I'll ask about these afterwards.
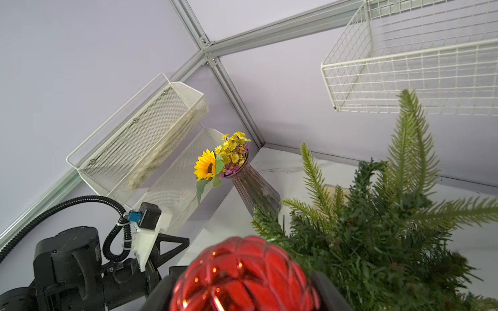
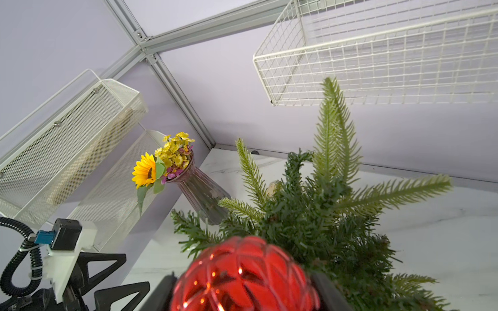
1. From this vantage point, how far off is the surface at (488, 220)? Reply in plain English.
The surface at (488, 220) lies at roughly 41.4 centimeters from the camera.
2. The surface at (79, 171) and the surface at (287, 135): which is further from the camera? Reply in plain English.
Ranking the surface at (79, 171) and the surface at (287, 135) by depth, the farther comes out as the surface at (287, 135).
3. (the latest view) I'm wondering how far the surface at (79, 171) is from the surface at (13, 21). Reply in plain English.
Measured in 3D, the distance from the surface at (13, 21) to the surface at (79, 171) is 31.6 centimeters.
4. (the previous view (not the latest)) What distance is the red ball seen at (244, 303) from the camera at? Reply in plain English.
The depth at the red ball seen at (244, 303) is 6.8 centimeters.
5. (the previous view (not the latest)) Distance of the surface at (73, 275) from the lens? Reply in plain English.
As far as I can tell, the surface at (73, 275) is 29.0 centimeters from the camera.
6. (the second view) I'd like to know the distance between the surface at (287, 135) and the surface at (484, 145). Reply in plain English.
The segment joining the surface at (287, 135) and the surface at (484, 145) has a length of 40.7 centimeters.
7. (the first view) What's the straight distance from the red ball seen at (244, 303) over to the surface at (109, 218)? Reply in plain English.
The straight-line distance between the red ball seen at (244, 303) and the surface at (109, 218) is 65.8 centimeters.
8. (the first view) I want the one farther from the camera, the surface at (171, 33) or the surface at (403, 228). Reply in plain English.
Ranking the surface at (171, 33) and the surface at (403, 228) by depth, the farther comes out as the surface at (171, 33).
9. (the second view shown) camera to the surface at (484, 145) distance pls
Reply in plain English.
Along the camera's viewing axis, the surface at (484, 145) is 42.4 centimeters out.
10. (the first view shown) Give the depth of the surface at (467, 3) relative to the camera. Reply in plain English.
The depth of the surface at (467, 3) is 31.1 centimeters.
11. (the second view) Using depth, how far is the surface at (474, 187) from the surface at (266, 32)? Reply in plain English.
The distance separating the surface at (474, 187) and the surface at (266, 32) is roughly 50.3 centimeters.
